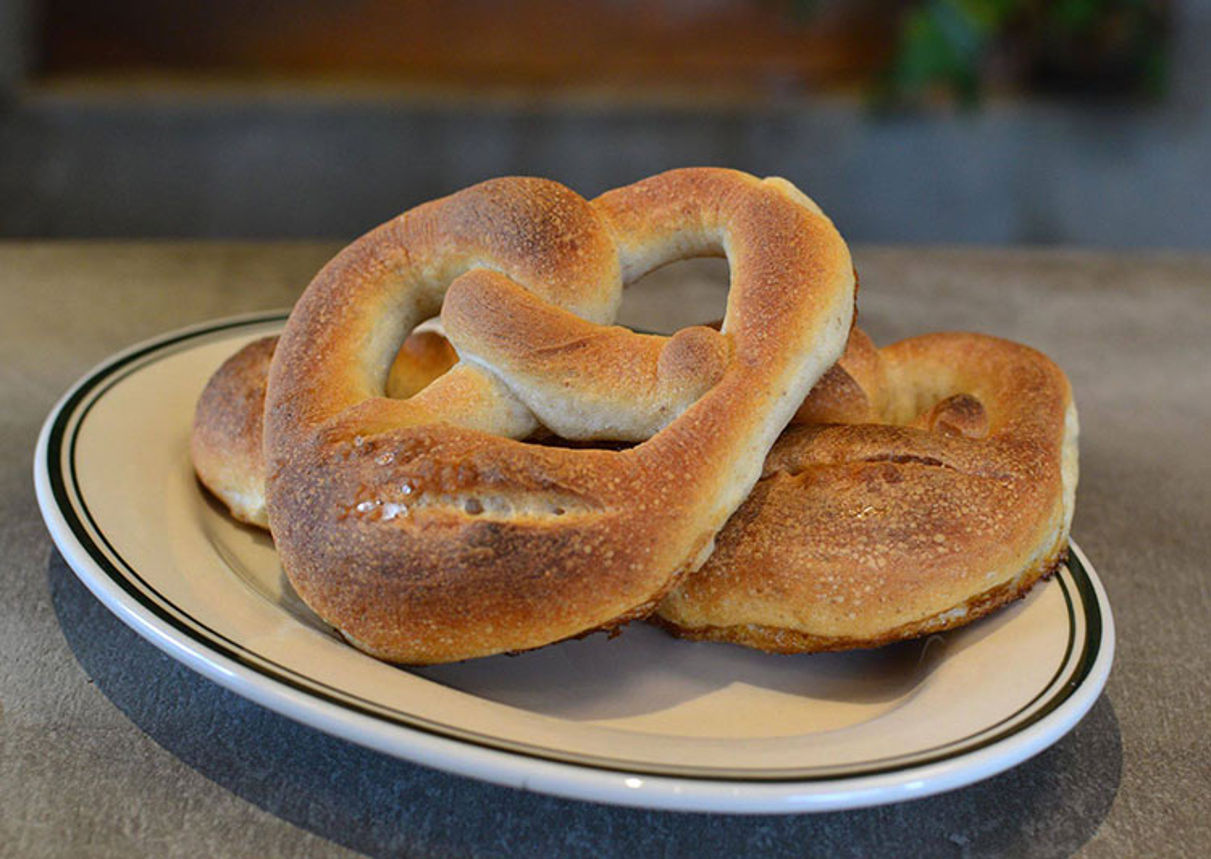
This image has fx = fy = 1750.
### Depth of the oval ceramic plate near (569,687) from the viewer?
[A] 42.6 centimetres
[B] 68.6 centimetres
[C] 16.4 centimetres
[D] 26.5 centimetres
[A]

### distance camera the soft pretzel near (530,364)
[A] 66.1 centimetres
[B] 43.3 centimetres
[B]

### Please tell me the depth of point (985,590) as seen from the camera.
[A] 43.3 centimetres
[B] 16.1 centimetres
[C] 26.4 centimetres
[A]

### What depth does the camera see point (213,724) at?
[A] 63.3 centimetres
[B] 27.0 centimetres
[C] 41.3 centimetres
[C]

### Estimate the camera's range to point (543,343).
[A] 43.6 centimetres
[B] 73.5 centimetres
[A]

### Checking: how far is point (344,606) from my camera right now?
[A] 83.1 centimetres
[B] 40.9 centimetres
[B]

